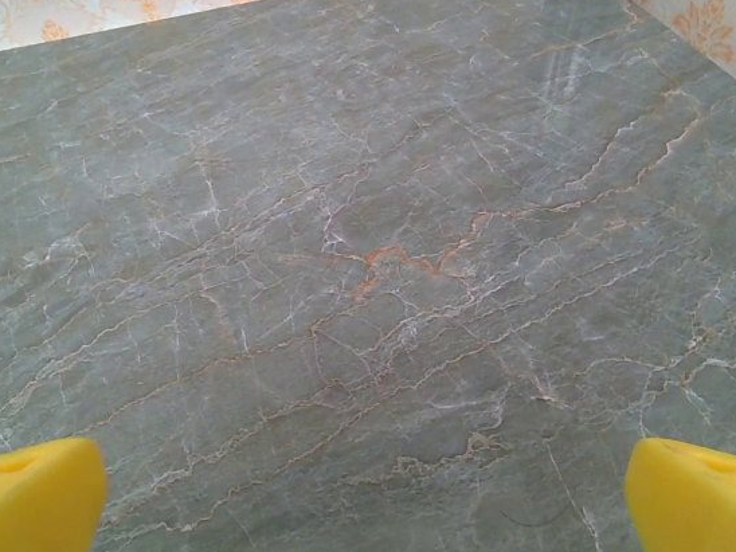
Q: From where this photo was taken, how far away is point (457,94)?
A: Point (457,94) sits about 27.8 centimetres away.
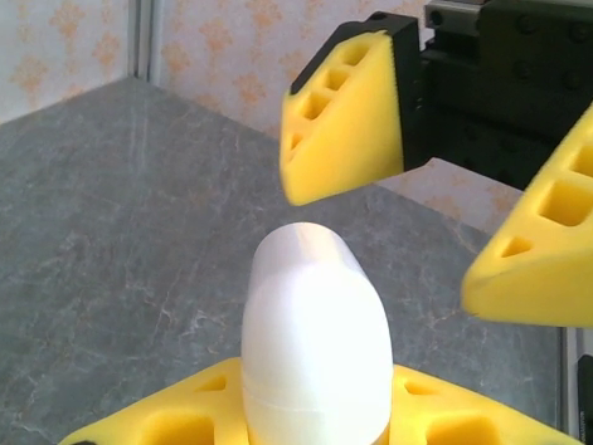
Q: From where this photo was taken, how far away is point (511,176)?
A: Point (511,176) sits about 18.3 centimetres away.
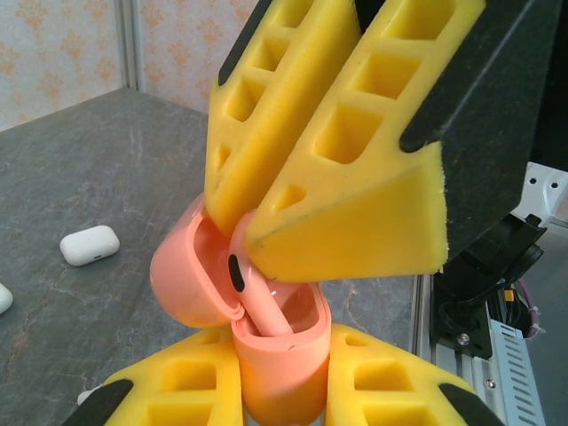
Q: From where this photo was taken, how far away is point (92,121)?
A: Point (92,121) sits about 66.1 centimetres away.
